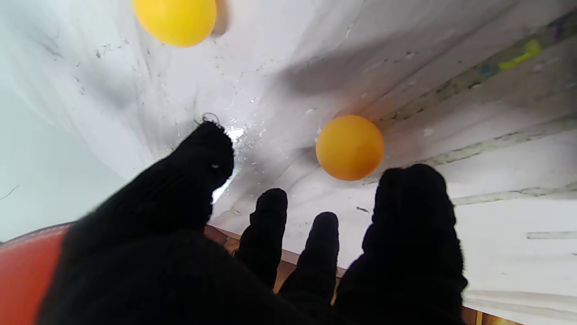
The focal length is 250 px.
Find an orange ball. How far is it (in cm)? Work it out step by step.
Location: (349, 142)
Endpoints: (320, 133), (380, 163)
Span in the image = √((380 − 320)² + (163 − 133)²) = 67 px
Real span ≈ 3.9 cm
Distance from the camera = focal length × real span ÷ span in the image = 250 × 3.9 ÷ 67 = 14.6 cm
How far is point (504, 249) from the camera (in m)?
0.19
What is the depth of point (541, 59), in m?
0.09
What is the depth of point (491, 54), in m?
0.10
